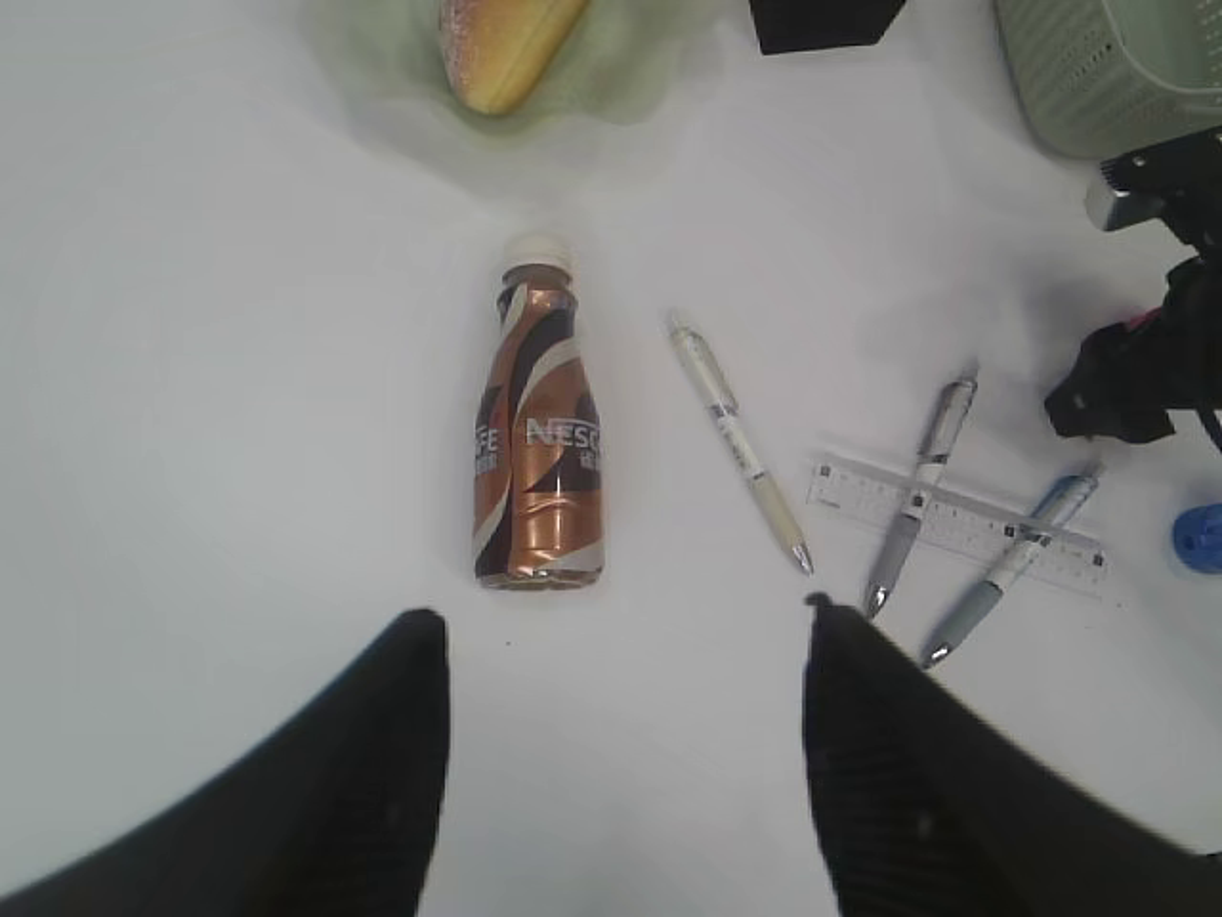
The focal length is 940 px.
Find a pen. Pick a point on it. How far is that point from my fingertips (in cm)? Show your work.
Where the fingertips would meet: at (631, 675), depth: about 12.0 cm
Pen: at (694, 352), depth: about 47.3 cm
Ahead = object depth - fingertip depth = 47.3 - 12.0 = 35.3 cm
Right of the fingertips: about 3.8 cm
Down from the fingertips: about -7.0 cm
Straight-line distance = sqrt(ahead^2 + right^2 + down^2) = sqrt(35.3^2 + 3.8^2 + (-7.0)^2) = 36.2 cm
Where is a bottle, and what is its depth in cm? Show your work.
Pixel: (537, 421)
Opposite edges: (478, 412), (596, 412)
Size in pixels = 596 - 478 = 118 px
Actual size: about 5.3 cm
Distance from the camera = focal length * actual size / size in pixels = 940 * 5.3 / 118 = 42.2 cm
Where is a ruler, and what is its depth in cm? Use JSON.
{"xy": [965, 526], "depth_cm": 47.5}
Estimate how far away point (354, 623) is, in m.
0.43
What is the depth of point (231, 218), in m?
0.46
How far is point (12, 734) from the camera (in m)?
0.40
